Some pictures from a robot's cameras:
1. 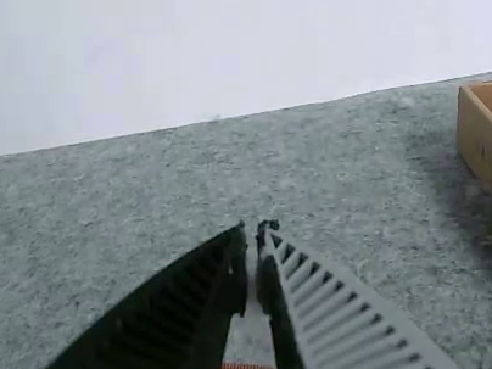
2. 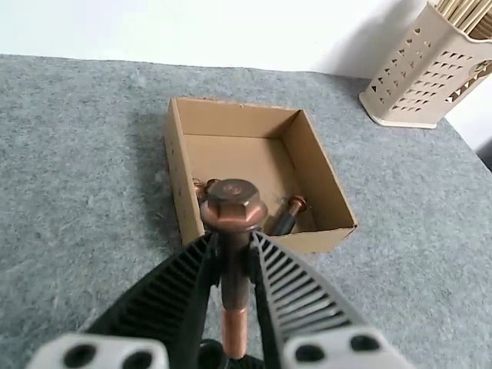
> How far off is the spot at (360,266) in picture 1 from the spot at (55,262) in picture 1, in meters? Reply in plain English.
A string stretched from the spot at (55,262) in picture 1 to the spot at (360,266) in picture 1 would measure 0.187 metres.
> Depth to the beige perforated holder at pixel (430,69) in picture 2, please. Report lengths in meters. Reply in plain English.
The depth of the beige perforated holder at pixel (430,69) in picture 2 is 0.448 metres.
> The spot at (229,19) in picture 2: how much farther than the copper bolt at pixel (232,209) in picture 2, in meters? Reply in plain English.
Along the optical axis, the spot at (229,19) in picture 2 lies beyond the copper bolt at pixel (232,209) in picture 2 by 0.318 metres.
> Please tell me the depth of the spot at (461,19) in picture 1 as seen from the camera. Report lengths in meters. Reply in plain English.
The range from the camera to the spot at (461,19) in picture 1 is 0.470 metres.
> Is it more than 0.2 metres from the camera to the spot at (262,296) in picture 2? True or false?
False.
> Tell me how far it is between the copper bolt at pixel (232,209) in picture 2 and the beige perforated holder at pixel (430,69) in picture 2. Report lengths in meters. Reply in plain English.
Measured point to point, the copper bolt at pixel (232,209) in picture 2 and the beige perforated holder at pixel (430,69) in picture 2 are 0.443 metres apart.
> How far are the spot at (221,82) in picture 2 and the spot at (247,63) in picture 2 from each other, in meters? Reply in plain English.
The Euclidean distance from the spot at (221,82) in picture 2 to the spot at (247,63) in picture 2 measures 0.060 metres.
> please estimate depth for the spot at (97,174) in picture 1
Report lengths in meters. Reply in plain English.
The distance between the lens and the spot at (97,174) in picture 1 is 0.438 metres.
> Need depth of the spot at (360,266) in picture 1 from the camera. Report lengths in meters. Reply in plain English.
The distance between the lens and the spot at (360,266) in picture 1 is 0.307 metres.
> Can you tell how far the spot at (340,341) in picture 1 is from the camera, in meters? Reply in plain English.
The spot at (340,341) in picture 1 appears at a camera distance of 0.093 metres.
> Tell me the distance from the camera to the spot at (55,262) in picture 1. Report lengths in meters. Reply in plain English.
The spot at (55,262) in picture 1 sits 0.351 metres from the camera.
